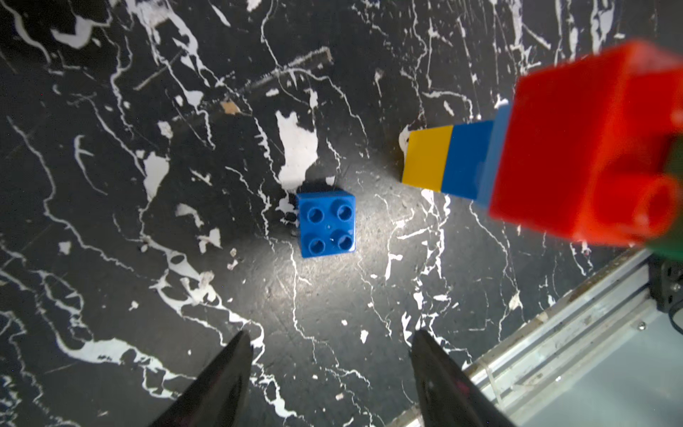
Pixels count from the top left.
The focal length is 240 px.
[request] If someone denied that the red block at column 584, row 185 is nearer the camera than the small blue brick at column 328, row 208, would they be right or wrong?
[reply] wrong
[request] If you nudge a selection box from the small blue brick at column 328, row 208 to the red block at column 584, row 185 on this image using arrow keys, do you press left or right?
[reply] right
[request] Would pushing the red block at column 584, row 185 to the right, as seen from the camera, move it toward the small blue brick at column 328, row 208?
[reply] no
